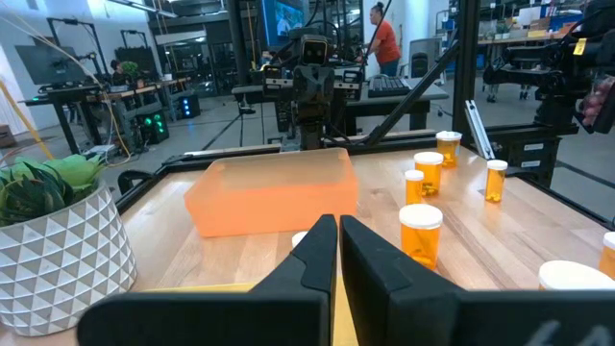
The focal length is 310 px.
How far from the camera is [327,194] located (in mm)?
435

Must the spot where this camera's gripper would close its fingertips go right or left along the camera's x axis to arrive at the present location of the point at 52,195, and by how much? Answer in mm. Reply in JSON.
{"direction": "left", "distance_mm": 252}

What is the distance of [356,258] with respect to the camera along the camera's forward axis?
80 mm

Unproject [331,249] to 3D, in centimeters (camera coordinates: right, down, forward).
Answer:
(0.5, 1.8, 7.8)

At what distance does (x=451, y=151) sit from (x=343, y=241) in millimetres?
591

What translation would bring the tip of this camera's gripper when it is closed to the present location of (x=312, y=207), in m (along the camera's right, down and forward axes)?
(-0.006, 0.025, 0.334)

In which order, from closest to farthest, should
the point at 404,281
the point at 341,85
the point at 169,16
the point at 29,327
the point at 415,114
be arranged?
the point at 404,281 → the point at 29,327 → the point at 341,85 → the point at 415,114 → the point at 169,16

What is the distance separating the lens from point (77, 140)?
3891 mm

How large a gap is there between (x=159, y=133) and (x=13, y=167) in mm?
4545

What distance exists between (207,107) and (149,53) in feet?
3.824

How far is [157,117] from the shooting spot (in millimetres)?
4370

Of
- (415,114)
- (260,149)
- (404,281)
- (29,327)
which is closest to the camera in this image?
(404,281)

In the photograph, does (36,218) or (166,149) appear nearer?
(36,218)

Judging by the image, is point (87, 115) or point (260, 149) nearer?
point (260, 149)

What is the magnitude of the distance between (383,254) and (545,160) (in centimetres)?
90.1

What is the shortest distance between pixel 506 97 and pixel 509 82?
423.0 cm

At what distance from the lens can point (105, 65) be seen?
3.998 metres

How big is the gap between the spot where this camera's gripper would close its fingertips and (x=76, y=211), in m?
0.309

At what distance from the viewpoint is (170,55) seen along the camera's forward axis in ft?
15.874

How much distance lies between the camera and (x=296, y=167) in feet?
1.991

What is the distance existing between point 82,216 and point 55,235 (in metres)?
0.027

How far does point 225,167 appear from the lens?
0.599m

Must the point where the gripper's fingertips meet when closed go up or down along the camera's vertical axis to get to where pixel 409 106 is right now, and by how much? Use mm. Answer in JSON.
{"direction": "up", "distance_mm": 182}

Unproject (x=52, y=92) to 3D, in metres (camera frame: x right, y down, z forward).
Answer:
(-2.903, -0.937, 3.467)

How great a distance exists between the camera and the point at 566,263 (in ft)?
0.787

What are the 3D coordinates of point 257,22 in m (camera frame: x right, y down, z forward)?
(-0.187, -0.542, 1.093)

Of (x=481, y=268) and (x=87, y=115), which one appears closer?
(x=481, y=268)
